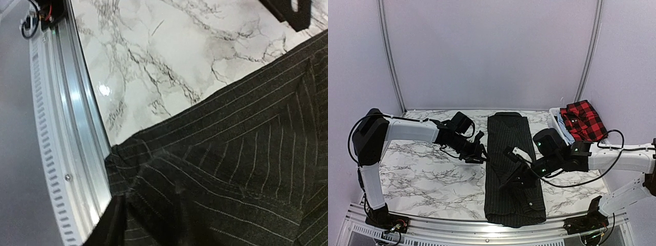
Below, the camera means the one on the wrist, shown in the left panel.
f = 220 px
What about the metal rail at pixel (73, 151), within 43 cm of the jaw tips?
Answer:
Yes.
